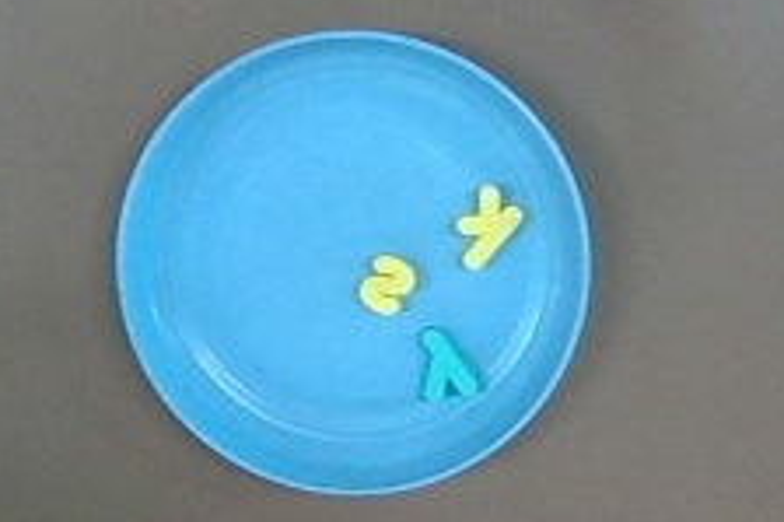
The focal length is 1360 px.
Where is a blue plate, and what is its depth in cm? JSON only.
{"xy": [253, 243], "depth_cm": 58.6}
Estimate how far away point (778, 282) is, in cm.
60.1
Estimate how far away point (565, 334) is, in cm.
58.3
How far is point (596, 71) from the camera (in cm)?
58.5
